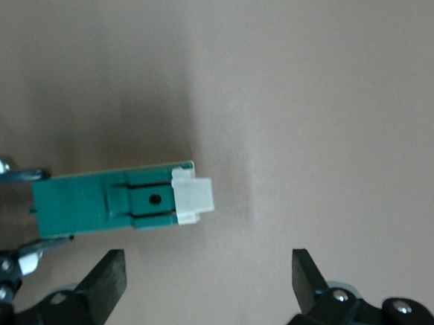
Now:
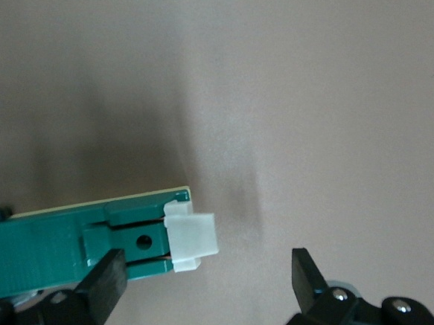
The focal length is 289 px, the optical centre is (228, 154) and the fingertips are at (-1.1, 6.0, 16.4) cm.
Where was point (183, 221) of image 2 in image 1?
[186, 183]
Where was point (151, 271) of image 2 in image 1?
[160, 223]
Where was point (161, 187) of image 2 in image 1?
[170, 160]
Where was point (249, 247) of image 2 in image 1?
[242, 215]
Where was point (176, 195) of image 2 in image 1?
[182, 165]
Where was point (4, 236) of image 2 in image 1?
[46, 191]
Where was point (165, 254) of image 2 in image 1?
[171, 210]
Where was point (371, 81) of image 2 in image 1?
[355, 77]
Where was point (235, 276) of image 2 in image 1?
[230, 238]
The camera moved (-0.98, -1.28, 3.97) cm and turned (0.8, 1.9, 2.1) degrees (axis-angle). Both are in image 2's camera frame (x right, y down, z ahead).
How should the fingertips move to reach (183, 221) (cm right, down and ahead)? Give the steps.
Match in image 1: (186, 183)
Lens distortion: small
With the camera's turn undone = (186, 183) rotated by (-0.8, -1.9, -2.1) degrees = (177, 189)
Shift in y = 189 - 221 = -32 px
Pixels from centre = 189 - 154 = 35 px
Depth = (focal length × move down - pixels from centre × move ahead) / shift = (289 × (-1.28) - 35 × 3.97) / (-32) = (-369.92 - 138.95) / (-32) = -508.87 / (-32) = 15.9 cm
Right of the camera = (x - centre x) × depth / focal length = (183 - 228) × 15.9 / 289 = -2.5 cm
Down from the camera = (y - centre y) × depth / focal length = (221 - 154) × 15.9 / 289 = 3.7 cm
From the fingertips = (right, down, depth) - fingertips = (-2.5, 3.7, 15.9) - (-1.1, 6.0, 16.4) = (-1.4, -2.3, -0.5) cm
Between the fingers? no
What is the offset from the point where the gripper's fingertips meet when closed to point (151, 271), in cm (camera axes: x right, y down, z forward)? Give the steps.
Match in image 1: (160, 223)
Lens distortion: small
With the camera's turn undone = (160, 223) rotated by (-0.8, -1.9, -2.1) degrees = (152, 231)
Shift in y = 231 - 271 = -40 px
Pixels from centre = 231 - 154 = 77 px
Depth = (focal length × move down - pixels from centre × move ahead) / shift = (289 × (-1.28) - 77 × 3.97) / (-40) = (-369.92 - 305.69) / (-40) = -675.61 / (-40) = 16.9 cm
Right of the camera = (x - centre x) × depth / focal length = (151 - 228) × 16.9 / 289 = -4.5 cm
Down from the camera = (y - centre y) × depth / focal length = (271 - 154) × 16.9 / 289 = 6.8 cm
From the fingertips = (right, down, depth) - fingertips = (-4.5, 6.8, 16.9) - (-1.1, 6.0, 16.4) = (-3.4, 0.8, 0.5) cm
Between the fingers? maybe
